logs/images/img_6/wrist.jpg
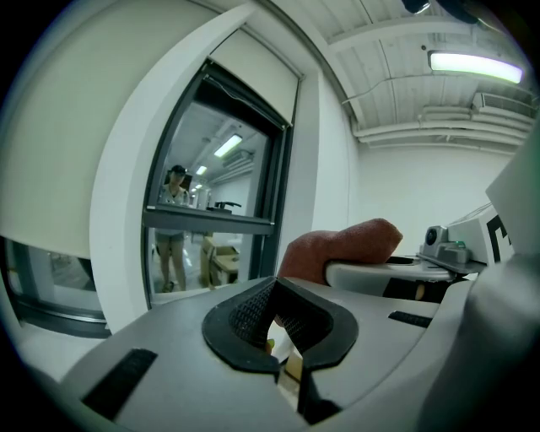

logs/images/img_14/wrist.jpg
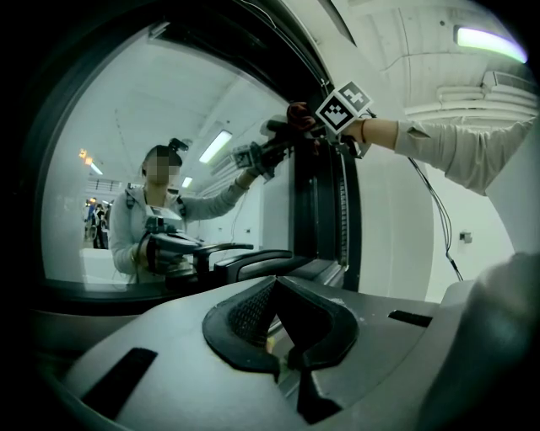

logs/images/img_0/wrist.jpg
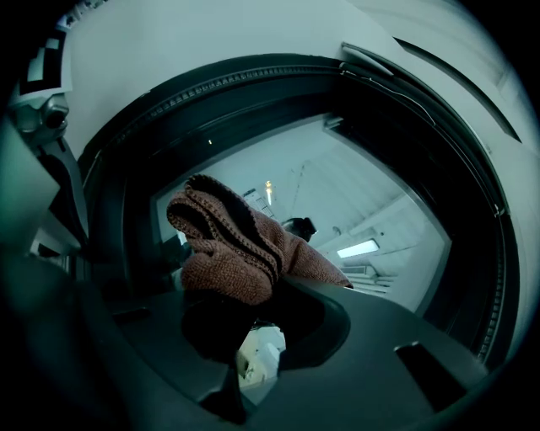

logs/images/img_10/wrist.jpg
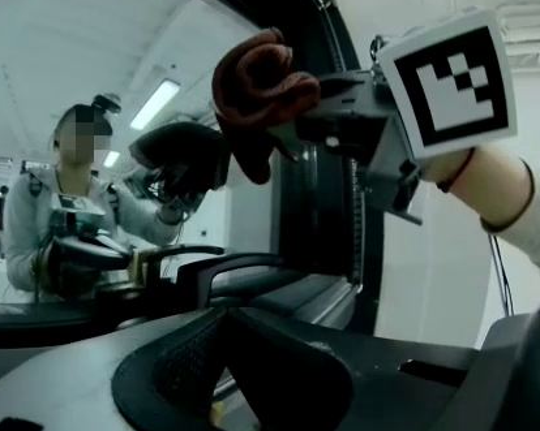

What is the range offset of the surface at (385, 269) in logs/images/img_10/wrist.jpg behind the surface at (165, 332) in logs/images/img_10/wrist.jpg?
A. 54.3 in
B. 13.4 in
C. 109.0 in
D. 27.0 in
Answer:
B. 13.4 in
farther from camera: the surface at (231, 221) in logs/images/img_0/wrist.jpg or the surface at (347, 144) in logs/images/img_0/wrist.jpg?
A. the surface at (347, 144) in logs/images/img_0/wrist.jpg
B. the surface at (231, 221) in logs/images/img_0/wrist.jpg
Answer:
A. the surface at (347, 144) in logs/images/img_0/wrist.jpg
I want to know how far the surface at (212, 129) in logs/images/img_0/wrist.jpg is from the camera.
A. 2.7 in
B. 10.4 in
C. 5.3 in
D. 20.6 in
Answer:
B. 10.4 in
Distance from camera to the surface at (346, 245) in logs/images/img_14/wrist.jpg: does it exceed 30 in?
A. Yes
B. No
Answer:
B. No
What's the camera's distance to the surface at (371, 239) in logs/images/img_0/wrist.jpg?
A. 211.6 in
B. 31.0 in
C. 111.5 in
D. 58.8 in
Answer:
D. 58.8 in
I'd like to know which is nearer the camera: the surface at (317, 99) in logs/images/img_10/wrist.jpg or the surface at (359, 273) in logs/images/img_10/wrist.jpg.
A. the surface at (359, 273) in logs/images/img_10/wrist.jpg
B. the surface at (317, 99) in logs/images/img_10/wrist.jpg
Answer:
B. the surface at (317, 99) in logs/images/img_10/wrist.jpg
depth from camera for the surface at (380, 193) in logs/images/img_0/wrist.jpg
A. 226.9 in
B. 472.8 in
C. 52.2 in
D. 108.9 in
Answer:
C. 52.2 in
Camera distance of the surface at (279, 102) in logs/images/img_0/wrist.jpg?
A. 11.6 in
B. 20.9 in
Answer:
A. 11.6 in
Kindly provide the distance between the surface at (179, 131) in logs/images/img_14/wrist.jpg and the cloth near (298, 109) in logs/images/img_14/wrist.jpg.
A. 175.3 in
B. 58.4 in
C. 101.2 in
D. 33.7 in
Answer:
C. 101.2 in
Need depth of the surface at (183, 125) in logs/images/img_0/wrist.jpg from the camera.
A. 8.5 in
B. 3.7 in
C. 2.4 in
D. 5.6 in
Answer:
A. 8.5 in
